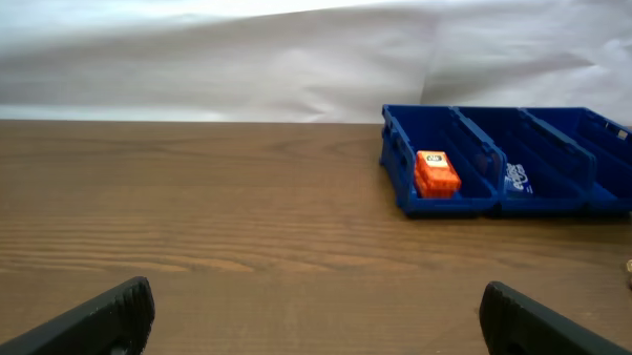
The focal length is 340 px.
Query: If I'm looking through this camera, how far away is the point at x=289, y=171? Reply in plain English.
Result: I'd say 0.474 metres.
Query: How far into the scene is the blue packet located at x=517, y=178, counting from the camera? Reply in plain English.
Result: 0.442 metres from the camera.
Query: What is the depth value of the white backdrop located at x=244, y=49? Reply in plain English.
Result: That's 0.542 metres.
Query: Say which is more distant from the camera: the point at x=340, y=148 or the point at x=457, y=308. Reply in plain English.
Result: The point at x=340, y=148 lies farther out.
Query: When you look at this photo, can you tell me which of the two, the point at x=174, y=51 or the point at x=81, y=299, is positioned farther away from the camera that took it? Reply in plain English.
Result: The point at x=174, y=51, by depth.
